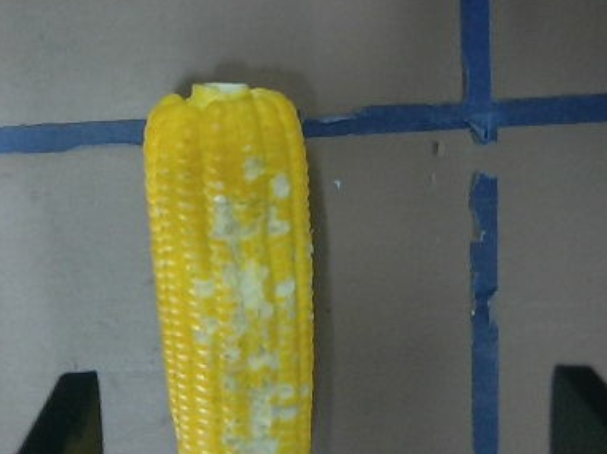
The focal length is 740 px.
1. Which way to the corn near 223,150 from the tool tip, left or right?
left
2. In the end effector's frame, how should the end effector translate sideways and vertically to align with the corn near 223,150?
2.4 cm left, 4.3 cm up
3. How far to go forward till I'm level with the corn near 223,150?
6.1 cm
